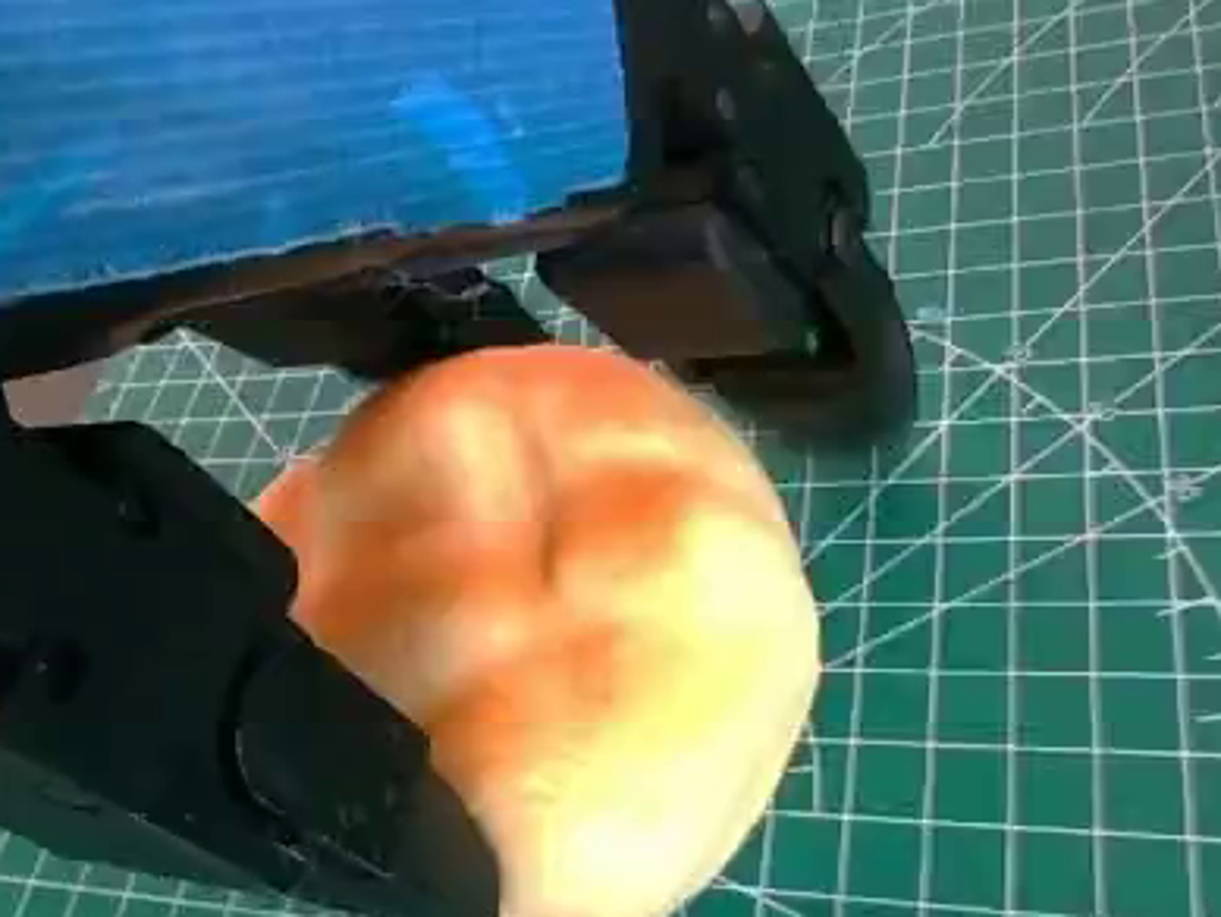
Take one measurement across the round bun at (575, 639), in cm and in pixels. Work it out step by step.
True size: about 6.4 cm
Endpoints: (443, 367), (697, 889)
Apparent size = sqrt((697 - 443)^2 + (889 - 367)^2) = 581 px
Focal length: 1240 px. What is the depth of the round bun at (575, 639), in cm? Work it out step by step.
Depth = focal length * true size / apparent size = 1240 * 6.4 / 581 = 13.7 cm
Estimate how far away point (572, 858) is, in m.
0.125
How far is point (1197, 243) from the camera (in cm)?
17.8
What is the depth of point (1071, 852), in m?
0.137
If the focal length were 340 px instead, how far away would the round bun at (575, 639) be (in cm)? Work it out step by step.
Depth = focal length * true size / apparent size = 340 * 6.4 / 581 = 3.7 cm
